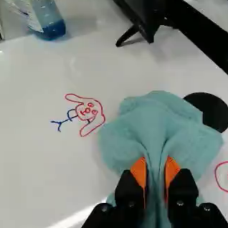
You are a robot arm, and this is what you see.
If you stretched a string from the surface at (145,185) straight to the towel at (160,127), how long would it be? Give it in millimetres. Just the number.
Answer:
77
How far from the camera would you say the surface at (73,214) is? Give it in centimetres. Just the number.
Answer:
22
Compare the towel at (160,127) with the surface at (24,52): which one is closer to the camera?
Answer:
towel at (160,127)
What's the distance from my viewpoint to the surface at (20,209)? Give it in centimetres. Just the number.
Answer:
23
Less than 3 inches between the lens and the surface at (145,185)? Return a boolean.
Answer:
false
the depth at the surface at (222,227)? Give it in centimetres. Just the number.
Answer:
9
